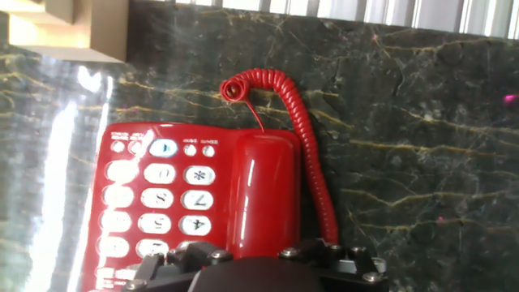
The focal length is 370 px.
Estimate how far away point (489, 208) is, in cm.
30.2
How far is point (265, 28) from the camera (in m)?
0.306
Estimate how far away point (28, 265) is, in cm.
32.5
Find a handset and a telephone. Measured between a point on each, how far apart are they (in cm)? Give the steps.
Handset: at (265, 177), depth ≈ 26.6 cm
Telephone: at (197, 182), depth ≈ 27.8 cm
Offset in the image plane ≈ 5.2 cm
Depth offset = 27.8 - 26.6 = 1.2 cm
Straight-line distance = sqrt(offset in the image plane^2 + depth offset^2) = sqrt(5.2^2 + 1.2^2) = 5.3 cm
